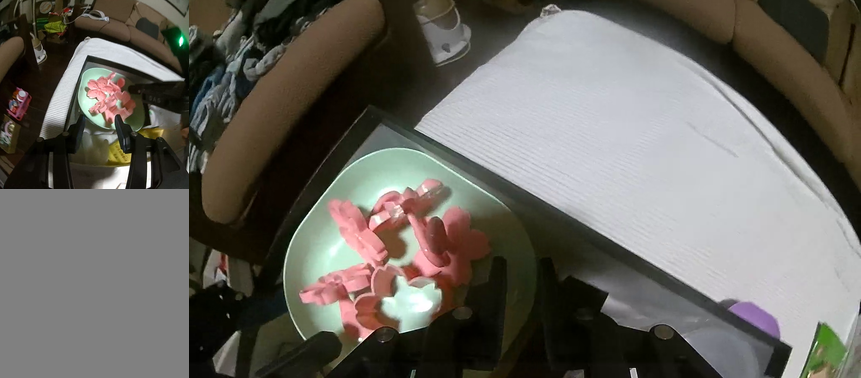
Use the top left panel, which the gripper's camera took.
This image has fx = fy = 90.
the camera and the black-rimmed container located at (119,65) more than 10 cm apart? Reply YES or NO. YES
Is pixel (47,125) more remote from the camera than the mint-green plate located at (84,94)? Reply YES or NO. YES
Where along the depth axis is pixel (116,120), counting from the camera, in centimetres? Leave out the unit. 10.8
Less than 40 cm from the camera: is that where pixel (32,124) is? Reply YES or NO. NO
Can you see whether pixel (143,44) or pixel (161,77) is farther from the camera? pixel (143,44)
